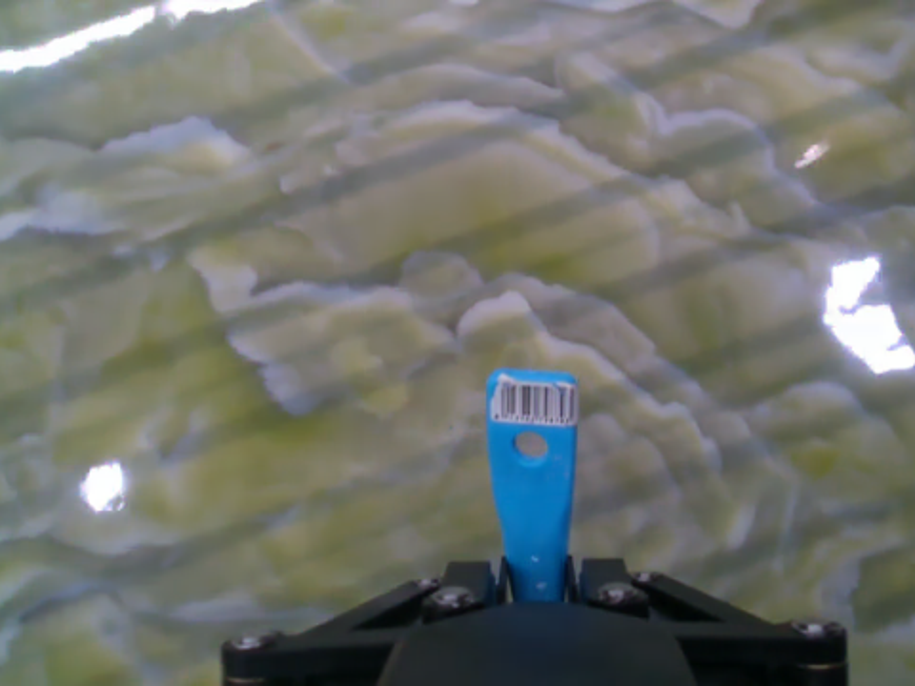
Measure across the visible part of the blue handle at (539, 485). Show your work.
Physical span ≈ 1.5 cm
Edge pixels: (492, 485), (572, 485)
Apparent span = 572 - 492 = 80 px
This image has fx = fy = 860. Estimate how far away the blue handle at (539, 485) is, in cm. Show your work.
Distance from the camera = focal length · physical span / apparent span = 860 · 1.5 / 80 = 16.1 cm
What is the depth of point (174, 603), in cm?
35.7
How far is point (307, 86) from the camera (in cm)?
35.8
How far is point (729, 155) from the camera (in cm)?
35.9
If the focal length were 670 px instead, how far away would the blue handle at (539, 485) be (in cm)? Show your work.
Distance from the camera = focal length · physical span / apparent span = 670 · 1.5 / 80 = 12.6 cm
